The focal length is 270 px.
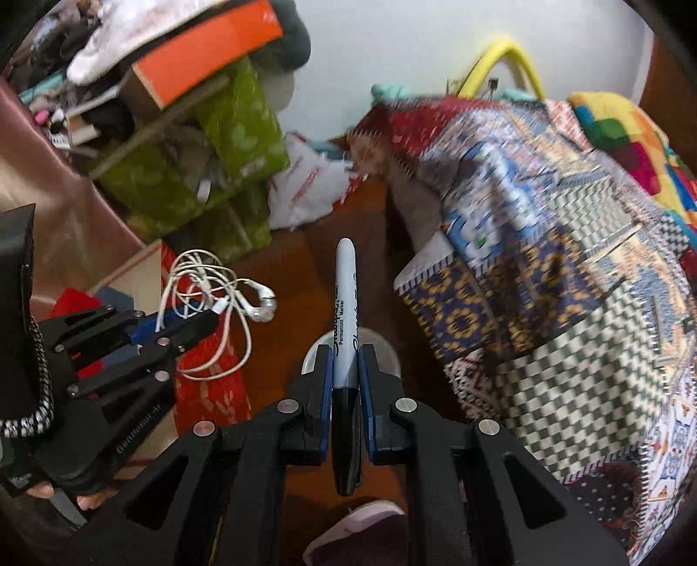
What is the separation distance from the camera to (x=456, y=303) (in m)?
0.326

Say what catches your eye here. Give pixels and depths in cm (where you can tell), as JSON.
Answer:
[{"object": "permanent marker", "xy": [345, 305], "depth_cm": 12.8}, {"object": "orange box", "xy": [205, 48]}, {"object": "bed stand green boxes", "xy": [227, 144], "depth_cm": 45.5}, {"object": "round white container", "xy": [384, 348], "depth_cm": 50.0}]

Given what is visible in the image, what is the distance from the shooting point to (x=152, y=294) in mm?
469

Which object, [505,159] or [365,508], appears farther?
[365,508]

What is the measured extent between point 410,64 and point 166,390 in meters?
1.183

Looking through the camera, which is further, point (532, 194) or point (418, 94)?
point (418, 94)

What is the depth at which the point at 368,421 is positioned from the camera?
75 mm

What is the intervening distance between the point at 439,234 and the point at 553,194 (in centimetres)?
18.5

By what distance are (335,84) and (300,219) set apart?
54.5 centimetres

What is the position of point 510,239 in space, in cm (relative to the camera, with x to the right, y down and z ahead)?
(19.2, -5.5, 25.6)

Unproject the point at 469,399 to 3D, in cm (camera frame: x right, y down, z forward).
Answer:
(18.3, 15.7, 32.7)

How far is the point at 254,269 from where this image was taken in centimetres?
85.2

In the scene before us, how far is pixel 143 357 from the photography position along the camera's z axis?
0.107m

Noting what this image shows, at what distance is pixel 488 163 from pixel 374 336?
0.366 meters

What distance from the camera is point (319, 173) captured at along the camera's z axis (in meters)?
0.778

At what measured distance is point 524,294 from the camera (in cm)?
25.8

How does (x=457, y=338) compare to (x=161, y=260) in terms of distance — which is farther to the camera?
(x=161, y=260)

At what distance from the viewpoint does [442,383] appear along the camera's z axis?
2.041 ft
